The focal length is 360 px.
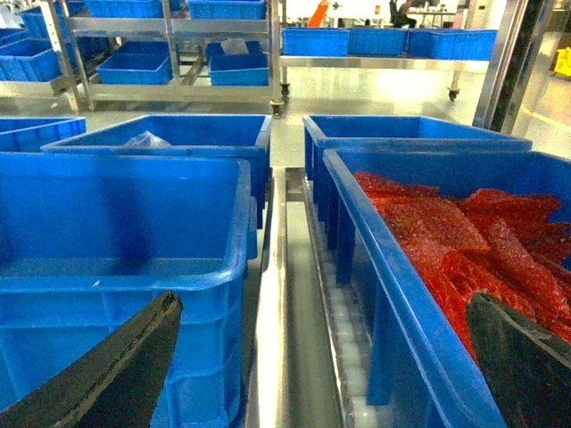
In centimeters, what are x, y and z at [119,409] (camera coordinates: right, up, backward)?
(-3.5, -3.8, -7.2)

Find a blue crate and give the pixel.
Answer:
[401, 295]

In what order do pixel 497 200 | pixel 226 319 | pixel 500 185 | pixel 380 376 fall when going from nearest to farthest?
pixel 226 319
pixel 380 376
pixel 497 200
pixel 500 185

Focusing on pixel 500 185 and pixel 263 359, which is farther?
pixel 500 185

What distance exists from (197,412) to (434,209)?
37.7 cm

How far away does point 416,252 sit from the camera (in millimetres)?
392

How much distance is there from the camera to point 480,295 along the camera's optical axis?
0.318 feet

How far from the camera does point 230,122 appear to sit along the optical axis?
1000mm

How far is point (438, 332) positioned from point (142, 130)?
94.0cm

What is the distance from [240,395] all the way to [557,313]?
31.3cm

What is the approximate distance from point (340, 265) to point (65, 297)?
0.35 metres

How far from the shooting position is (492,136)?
0.67 metres

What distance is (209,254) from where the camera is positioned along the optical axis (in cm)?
55.0

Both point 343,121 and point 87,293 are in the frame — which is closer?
point 87,293

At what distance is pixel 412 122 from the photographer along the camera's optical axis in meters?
1.03

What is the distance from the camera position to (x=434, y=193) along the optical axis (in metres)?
0.55

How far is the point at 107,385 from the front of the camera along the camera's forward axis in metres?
0.07

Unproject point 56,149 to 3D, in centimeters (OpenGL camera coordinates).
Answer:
(-36.5, 11.2, -55.0)
